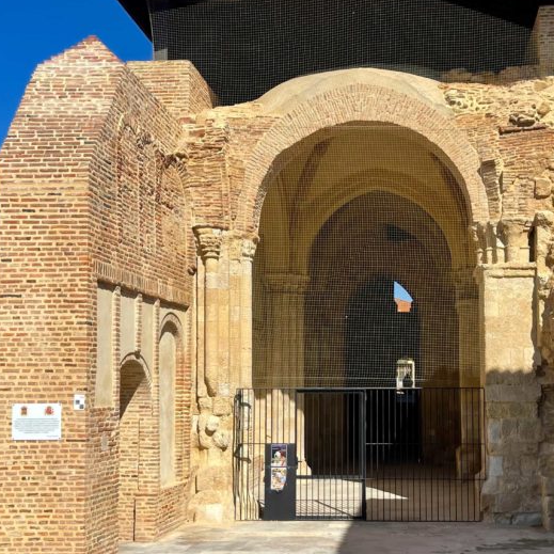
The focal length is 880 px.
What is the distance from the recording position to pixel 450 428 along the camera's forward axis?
21992mm

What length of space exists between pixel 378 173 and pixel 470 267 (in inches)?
119

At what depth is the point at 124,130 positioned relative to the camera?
37.4 feet

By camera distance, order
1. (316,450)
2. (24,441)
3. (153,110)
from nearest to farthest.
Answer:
(24,441) → (153,110) → (316,450)

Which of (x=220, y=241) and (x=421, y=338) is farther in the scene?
(x=421, y=338)

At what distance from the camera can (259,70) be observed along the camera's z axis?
17.4 metres

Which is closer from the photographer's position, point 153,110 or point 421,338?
point 153,110

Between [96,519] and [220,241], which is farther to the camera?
[220,241]

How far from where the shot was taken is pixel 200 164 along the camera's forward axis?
564 inches

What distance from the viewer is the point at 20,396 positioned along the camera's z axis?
31.8ft

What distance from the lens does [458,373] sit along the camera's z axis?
21.0 m

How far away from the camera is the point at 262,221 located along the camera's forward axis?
1975 centimetres

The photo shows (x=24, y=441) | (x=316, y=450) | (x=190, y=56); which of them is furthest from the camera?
(x=316, y=450)

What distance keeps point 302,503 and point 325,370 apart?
6.11 metres

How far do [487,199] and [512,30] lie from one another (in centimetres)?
426

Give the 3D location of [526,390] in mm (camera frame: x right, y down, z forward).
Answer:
(3830, 1735, 13392)

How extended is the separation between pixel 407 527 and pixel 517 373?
291cm

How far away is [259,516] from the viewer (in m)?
14.3

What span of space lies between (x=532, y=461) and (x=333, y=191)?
9.08m

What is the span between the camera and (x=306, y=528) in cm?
1319

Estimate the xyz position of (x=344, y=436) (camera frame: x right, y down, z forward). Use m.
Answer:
(1.72, 4.08, 22.42)

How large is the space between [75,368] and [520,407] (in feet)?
23.1

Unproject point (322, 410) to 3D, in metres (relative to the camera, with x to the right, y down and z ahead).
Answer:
(1.15, 3.33, 21.85)
